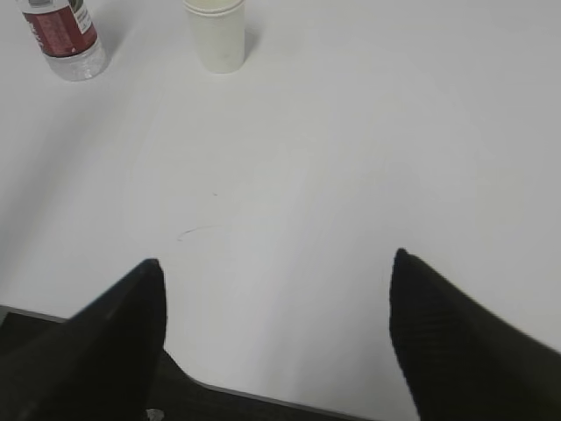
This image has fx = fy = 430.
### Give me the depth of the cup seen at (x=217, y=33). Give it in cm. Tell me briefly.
From the viewpoint of this photo, the cup seen at (x=217, y=33) is 45 cm away.

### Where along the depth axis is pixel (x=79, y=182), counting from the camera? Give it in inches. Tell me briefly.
The z-distance from the camera to pixel (x=79, y=182) is 17 in.

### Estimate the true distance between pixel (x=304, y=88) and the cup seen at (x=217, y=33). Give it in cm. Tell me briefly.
The cup seen at (x=217, y=33) lies at a distance from pixel (x=304, y=88) of about 12 cm.

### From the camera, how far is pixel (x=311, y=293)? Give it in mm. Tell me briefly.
Relative to the camera, pixel (x=311, y=293) sits at a depth of 359 mm.

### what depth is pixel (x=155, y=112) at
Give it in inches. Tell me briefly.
From the viewpoint of this photo, pixel (x=155, y=112) is 19 in away.

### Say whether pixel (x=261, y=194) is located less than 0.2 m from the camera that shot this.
nope

